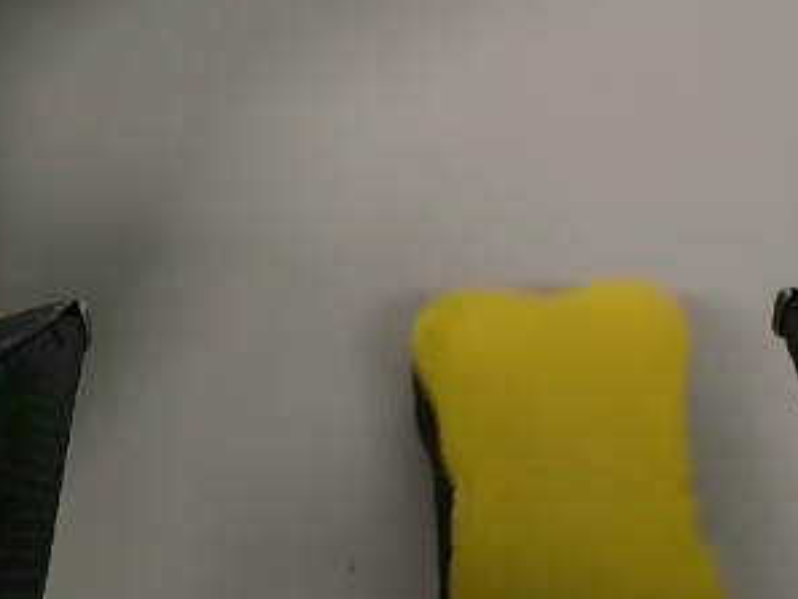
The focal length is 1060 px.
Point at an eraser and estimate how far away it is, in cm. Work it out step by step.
Pixel: (592, 557)
Edges: (442, 574), (716, 559)
Span in the image = sqrt((716 - 442)**2 + (574 - 559)**2) = 274 px
True span ~ 3.7 cm
Distance from the camera = focal length * true span / span in the image = 1060 * 3.7 / 274 = 14.3 cm
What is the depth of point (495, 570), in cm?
14.3
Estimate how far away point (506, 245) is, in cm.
17.5
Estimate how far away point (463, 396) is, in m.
0.15
